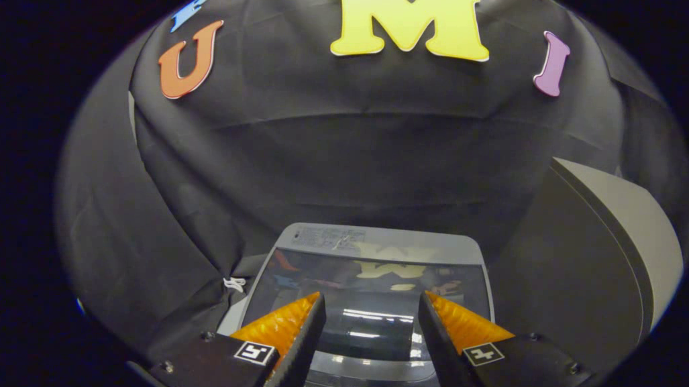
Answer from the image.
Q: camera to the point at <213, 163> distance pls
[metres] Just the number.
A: 0.625
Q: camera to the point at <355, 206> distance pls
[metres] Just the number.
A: 0.674
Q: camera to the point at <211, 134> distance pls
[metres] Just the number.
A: 0.554
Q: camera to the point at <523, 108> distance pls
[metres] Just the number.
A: 0.392
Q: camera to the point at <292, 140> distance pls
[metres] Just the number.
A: 0.556
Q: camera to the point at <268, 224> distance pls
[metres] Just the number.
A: 0.782
